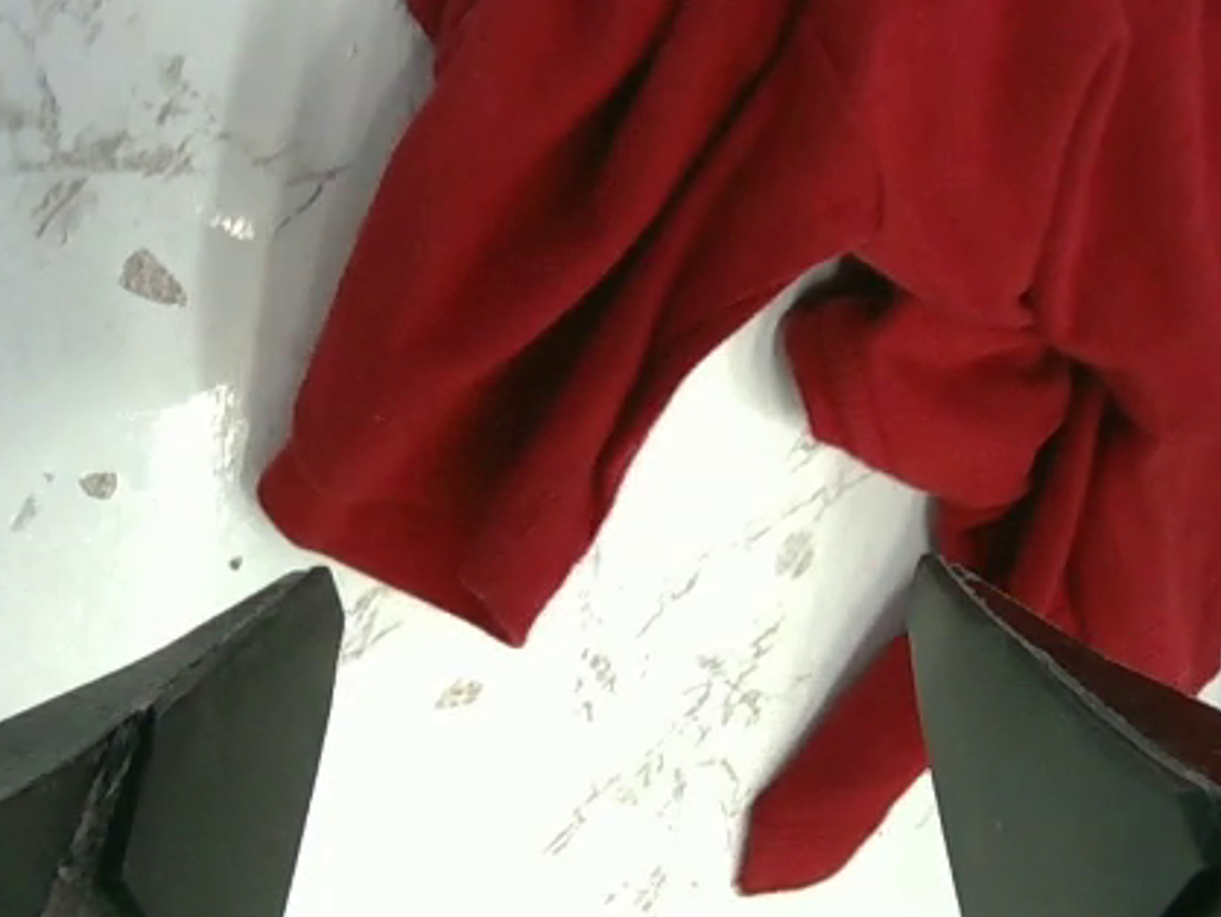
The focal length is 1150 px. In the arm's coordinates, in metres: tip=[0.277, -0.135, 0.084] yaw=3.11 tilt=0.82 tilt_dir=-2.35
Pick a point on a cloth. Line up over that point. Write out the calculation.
Cloth: pixel (1111, 48)
Where the gripper would land: (414, 476)
Gap right in the picture ~ 0.125 m
Gap up in the picture ~ 0.070 m
Picture right, in the arm's axes = (cos(yaw), sin(yaw)) = (cos(3.11), sin(3.11)) = (-1.000, 0.032)
Picture up, in the arm's axes = (-sin(yaw), cos(yaw)) = (-0.032, -1.000)
Move = gap right * picture right + gap up * picture up = 0.125 * (-1.000, 0.032) + 0.070 * (-0.032, -1.000) = (-0.127, -0.066) m
New position = tip + move = (0.277, -0.135) + (-0.127, -0.066) = (0.150, -0.201) m
Length of the move = sqrt((-0.127)**2 + (-0.066)**2) = 0.143 m
Lined up before the move (within 0.02 m)? 0.143 >= 0.02, so no
